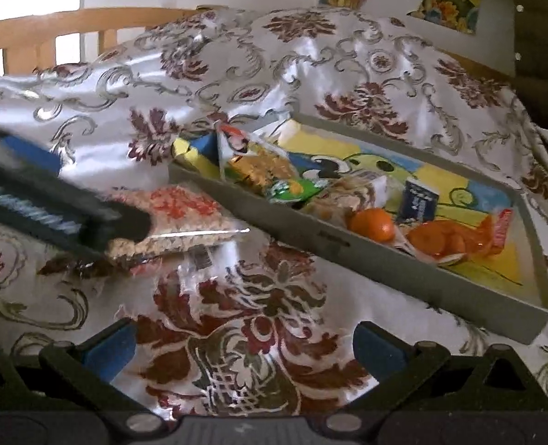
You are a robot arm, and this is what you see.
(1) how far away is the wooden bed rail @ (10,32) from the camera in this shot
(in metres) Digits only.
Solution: 0.36
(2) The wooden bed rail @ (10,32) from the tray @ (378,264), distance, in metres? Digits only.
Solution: 0.62
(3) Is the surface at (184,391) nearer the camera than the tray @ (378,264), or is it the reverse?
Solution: surface at (184,391)
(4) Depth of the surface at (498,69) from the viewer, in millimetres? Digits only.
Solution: 880
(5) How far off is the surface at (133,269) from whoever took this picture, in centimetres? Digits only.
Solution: 21
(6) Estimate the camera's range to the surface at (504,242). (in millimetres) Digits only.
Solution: 264
